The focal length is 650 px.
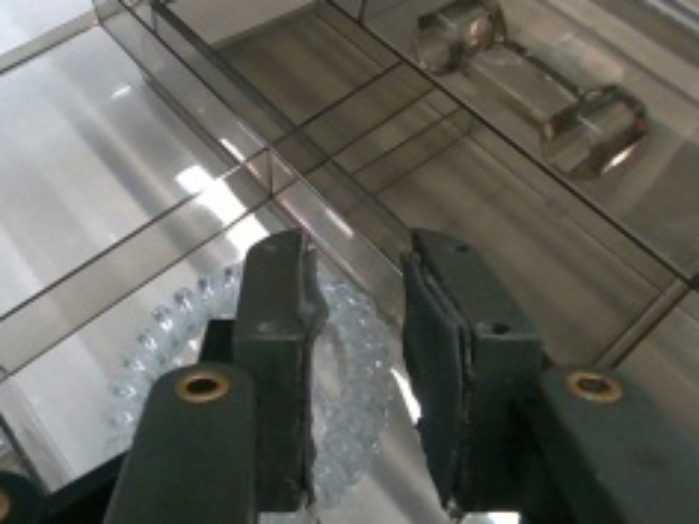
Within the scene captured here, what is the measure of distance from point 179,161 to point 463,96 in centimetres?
10.6

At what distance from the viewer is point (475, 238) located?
188mm

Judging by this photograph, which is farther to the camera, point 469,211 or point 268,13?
point 268,13

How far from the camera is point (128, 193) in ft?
0.585

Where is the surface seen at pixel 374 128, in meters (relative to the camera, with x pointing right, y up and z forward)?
(0.008, 0.041, 0.199)

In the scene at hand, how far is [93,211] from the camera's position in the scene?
17.4cm

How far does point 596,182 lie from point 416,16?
0.040 m

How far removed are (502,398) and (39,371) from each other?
0.382ft

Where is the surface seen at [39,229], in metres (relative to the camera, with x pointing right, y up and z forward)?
(-0.084, 0.009, 0.168)

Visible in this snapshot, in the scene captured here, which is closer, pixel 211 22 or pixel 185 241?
pixel 185 241

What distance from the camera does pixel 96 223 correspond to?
172mm

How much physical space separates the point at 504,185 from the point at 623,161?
0.105m

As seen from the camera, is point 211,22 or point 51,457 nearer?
point 51,457

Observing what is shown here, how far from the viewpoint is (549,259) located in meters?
0.189

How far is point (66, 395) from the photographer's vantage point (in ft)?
0.479

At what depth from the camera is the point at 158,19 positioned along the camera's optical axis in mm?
175

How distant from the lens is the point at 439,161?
20.0cm
